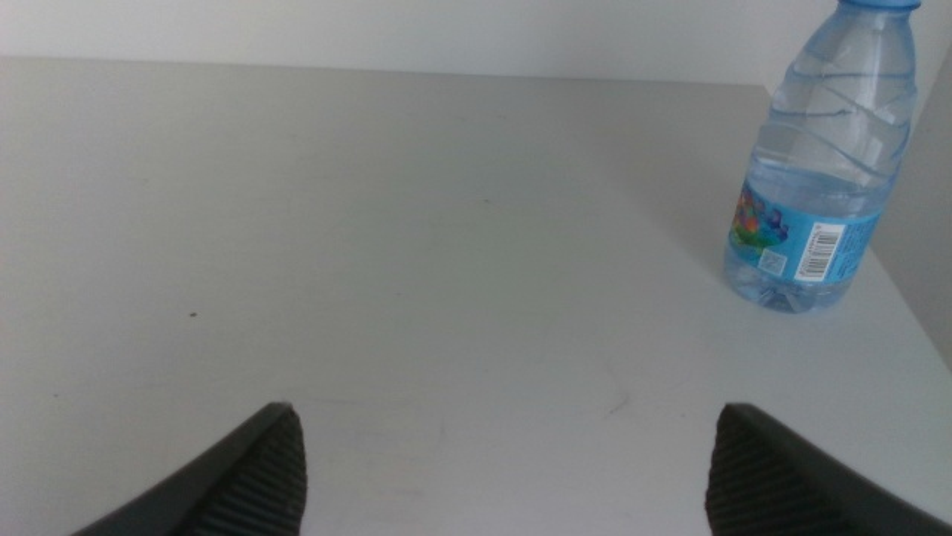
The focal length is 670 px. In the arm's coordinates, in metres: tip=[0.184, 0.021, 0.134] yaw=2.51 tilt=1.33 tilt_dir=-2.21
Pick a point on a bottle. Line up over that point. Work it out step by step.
Bottle: at (835, 131)
Where the gripper would land: below the picture
Offset right in the picture ~ 0.149 m
Offset up in the picture ~ 0.197 m
Picture right, in the arm's axes = (cos(yaw), sin(yaw)) = (cos(2.51), sin(2.51)) = (-0.807, 0.590)
Picture up, in the arm's axes = (-sin(yaw), cos(yaw)) = (-0.590, -0.807)
Move = offset right * picture right + offset up * picture up = 0.149 * (-0.807, 0.590) + 0.197 * (-0.590, -0.807) = (-0.236, -0.071) m
New position = tip + move = (0.184, 0.021) + (-0.236, -0.071) = (-0.052, -0.050) m
Length of the move = sqrt((-0.236)**2 + (-0.071)**2) = 0.246 m
Lined up before the move (within 0.02 m)? 0.246 >= 0.02, so no
